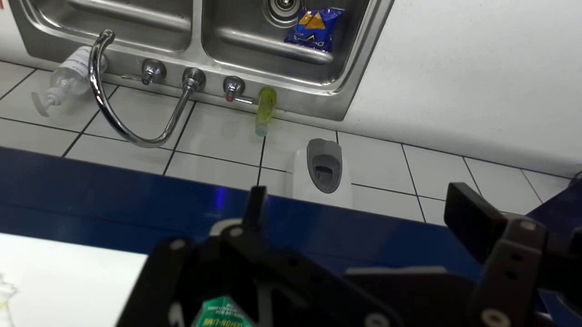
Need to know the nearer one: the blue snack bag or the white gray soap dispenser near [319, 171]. white gray soap dispenser
